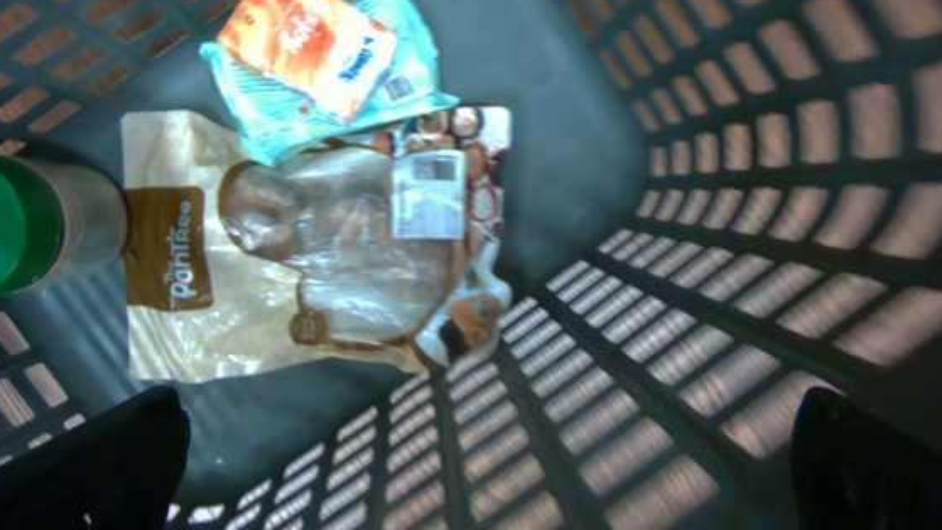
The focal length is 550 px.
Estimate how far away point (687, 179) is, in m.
0.284
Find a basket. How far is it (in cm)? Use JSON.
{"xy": [740, 68], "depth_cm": 21.9}
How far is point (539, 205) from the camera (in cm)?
33.5
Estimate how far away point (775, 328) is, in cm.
16.5
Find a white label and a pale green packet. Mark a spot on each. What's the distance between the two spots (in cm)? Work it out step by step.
White label: at (427, 173), depth ≈ 31.0 cm
Pale green packet: at (286, 125), depth ≈ 30.5 cm
Difference across the image ≈ 8.3 cm
Depth difference = 31.0 − 30.5 = 0.5 cm
Total distance = √(difference across the image² + depth difference²) = √(8.3² + 0.5²) = 8.3 cm
